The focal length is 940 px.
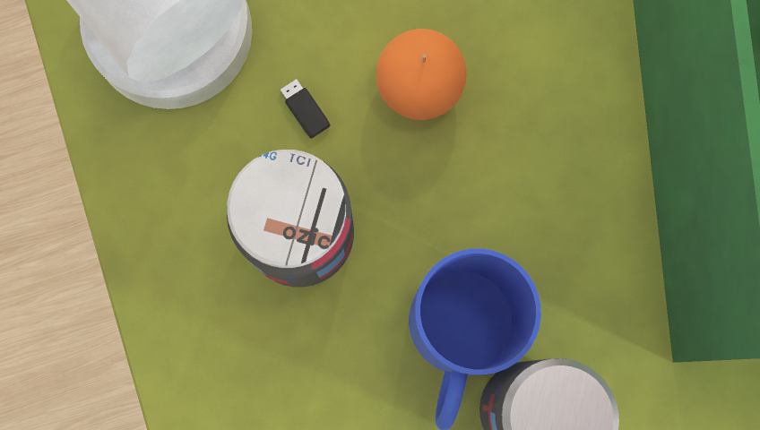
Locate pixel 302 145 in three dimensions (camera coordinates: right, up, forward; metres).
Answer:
(-0.056, 0.050, 0.676)

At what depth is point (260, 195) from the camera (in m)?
0.56

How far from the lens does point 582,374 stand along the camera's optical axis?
52.9 centimetres

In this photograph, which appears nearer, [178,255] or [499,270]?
[499,270]

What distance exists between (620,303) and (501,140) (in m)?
0.14

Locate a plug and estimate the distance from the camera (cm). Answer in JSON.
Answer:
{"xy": [305, 108], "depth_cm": 67.3}

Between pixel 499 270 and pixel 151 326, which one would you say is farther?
pixel 151 326

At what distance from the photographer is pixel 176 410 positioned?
2.111ft

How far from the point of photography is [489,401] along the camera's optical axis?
23.23 inches

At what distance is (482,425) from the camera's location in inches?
25.02

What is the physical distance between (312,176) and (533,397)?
0.593ft

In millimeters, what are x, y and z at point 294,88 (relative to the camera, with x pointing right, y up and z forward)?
(-62, 91, 677)

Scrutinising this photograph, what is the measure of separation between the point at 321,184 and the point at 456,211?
0.14 meters

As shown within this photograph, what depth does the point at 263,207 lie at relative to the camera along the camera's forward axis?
55.6 centimetres

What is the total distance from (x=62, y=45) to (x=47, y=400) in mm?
723

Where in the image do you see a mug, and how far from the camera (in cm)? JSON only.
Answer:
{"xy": [472, 321], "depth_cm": 65.1}

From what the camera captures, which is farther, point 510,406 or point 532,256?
point 532,256

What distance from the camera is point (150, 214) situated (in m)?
0.67

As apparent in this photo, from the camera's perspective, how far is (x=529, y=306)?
57.8 cm
